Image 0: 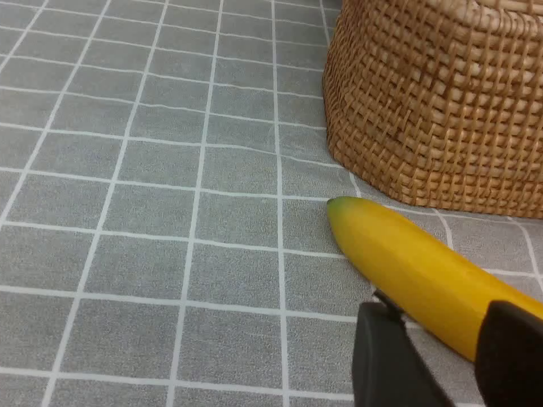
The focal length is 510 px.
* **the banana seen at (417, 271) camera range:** 243 millimetres
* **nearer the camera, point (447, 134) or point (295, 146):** Point (447, 134)
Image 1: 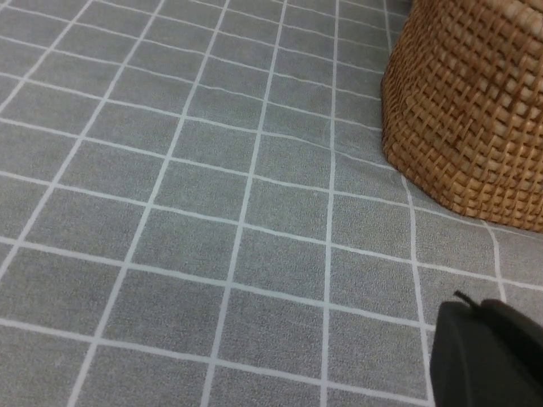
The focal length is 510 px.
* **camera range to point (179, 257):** 246 millimetres
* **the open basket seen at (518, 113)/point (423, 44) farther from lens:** Point (423, 44)
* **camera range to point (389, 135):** 332 millimetres
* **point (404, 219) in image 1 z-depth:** 296 millimetres
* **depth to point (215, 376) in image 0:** 217 millimetres
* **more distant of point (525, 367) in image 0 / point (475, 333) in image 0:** Point (475, 333) in image 0
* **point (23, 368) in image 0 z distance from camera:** 203 millimetres
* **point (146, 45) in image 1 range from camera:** 365 millimetres
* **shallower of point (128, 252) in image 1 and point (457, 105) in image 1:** Point (128, 252) in image 1
